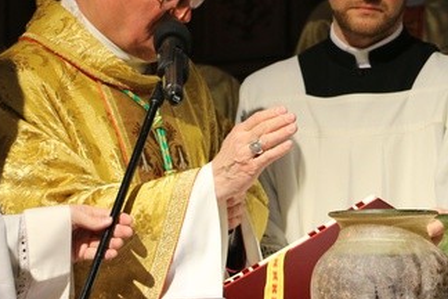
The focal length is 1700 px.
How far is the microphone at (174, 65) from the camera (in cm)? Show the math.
Edges: (171, 16), (171, 104)
Physical size across the view ≈ 20.0 cm
Apparent size = 104 - 16 = 88 px
Distance = focal length × physical size / apparent size = 1700 × 20.0 / 88 = 386.4 cm
